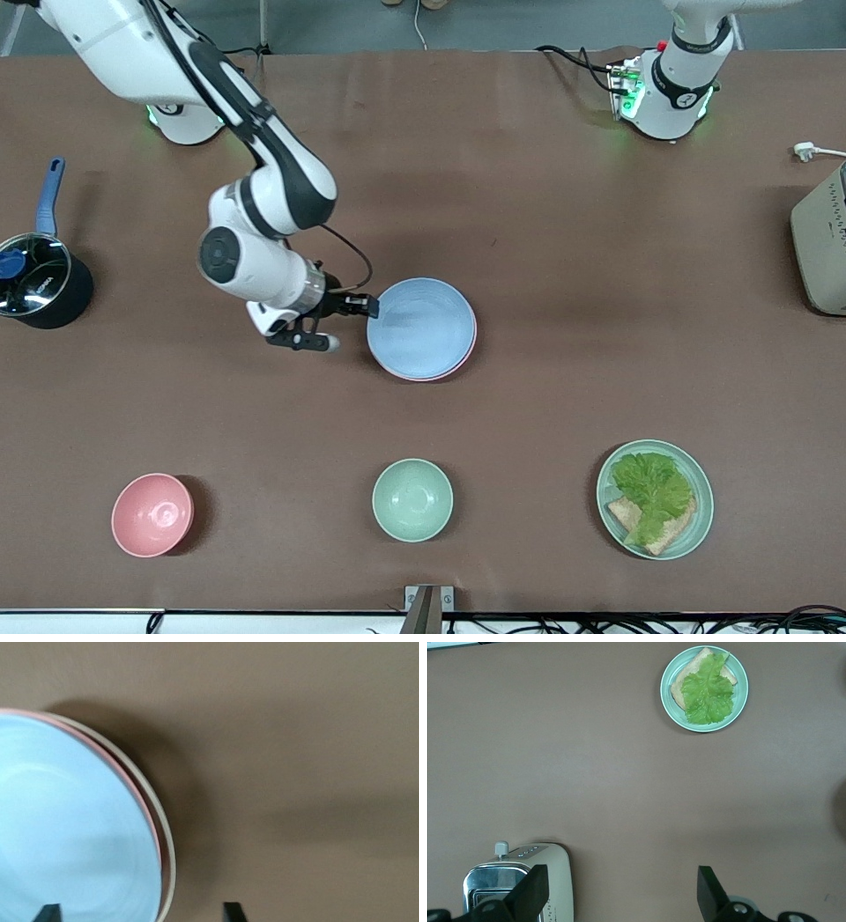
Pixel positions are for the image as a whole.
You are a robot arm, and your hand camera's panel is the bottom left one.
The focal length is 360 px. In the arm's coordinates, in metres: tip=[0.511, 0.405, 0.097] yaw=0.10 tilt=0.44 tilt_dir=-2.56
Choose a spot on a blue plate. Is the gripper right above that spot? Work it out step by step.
Blue plate: at (33, 840)
Where the gripper would land: (199, 834)
Offset right in the image ≈ -0.121 m
Offset up in the image ≈ -0.014 m
Image right, in the arm's axes = (cos(yaw), sin(yaw)) = (cos(0.10), sin(0.10)) = (0.995, 0.100)
Image up, in the arm's axes = (-sin(yaw), cos(yaw)) = (-0.100, 0.995)
Move = offset right · image right + offset up · image up = -0.121 · (0.995, 0.100) + (-0.014) · (-0.100, 0.995) = (-0.119, -0.026) m
Goal = tip + move = (0.511, 0.405) + (-0.119, -0.026) = (0.392, 0.379) m
Length of the move = √((-0.119)² + (-0.026)²) = 0.122 m
Lined up (within 0.02 m)? 0.122 ≥ 0.02, so no
